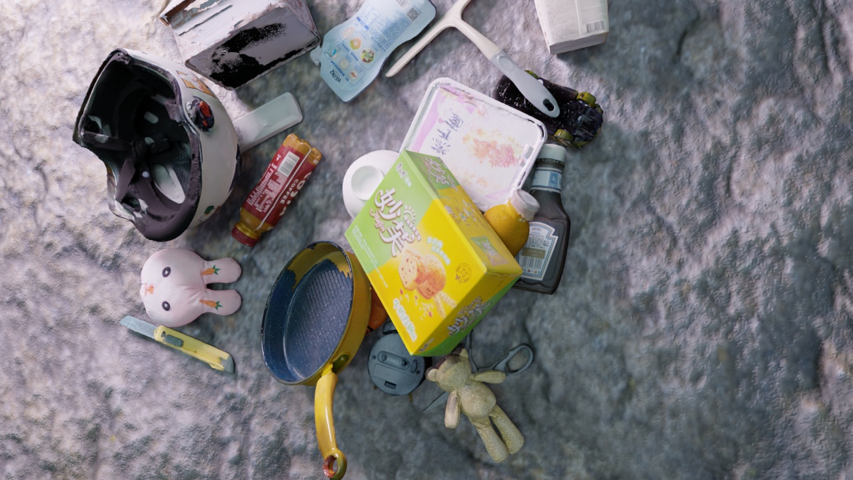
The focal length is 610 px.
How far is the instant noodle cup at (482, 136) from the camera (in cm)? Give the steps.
Endpoints: (413, 118), (529, 174)
True span ~ 17.4 cm
Apparent span = sqrt((529 - 413)**2 + (174 - 118)**2) = 129 px
Distance = focal length * true span / apparent span = 610 * 17.4 / 129 = 82.3 cm
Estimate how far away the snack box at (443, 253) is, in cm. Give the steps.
Endpoints: (376, 186), (476, 325)
True span ~ 21.2 cm
Apparent span = sqrt((476 - 376)**2 + (325 - 186)**2) = 171 px
Distance = focal length * true span / apparent span = 610 * 21.2 / 171 = 75.6 cm
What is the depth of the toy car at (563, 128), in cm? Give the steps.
Endpoints: (504, 75), (594, 138)
True span ~ 14.7 cm
Apparent span = sqrt((594 - 504)**2 + (138 - 75)**2) = 110 px
Distance = focal length * true span / apparent span = 610 * 14.7 / 110 = 81.5 cm
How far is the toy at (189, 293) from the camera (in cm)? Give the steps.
Endpoints: (139, 294), (240, 294)
True span ~ 15.3 cm
Apparent span = 240 - 139 = 101 px
Distance = focal length * true span / apparent span = 610 * 15.3 / 101 = 92.4 cm
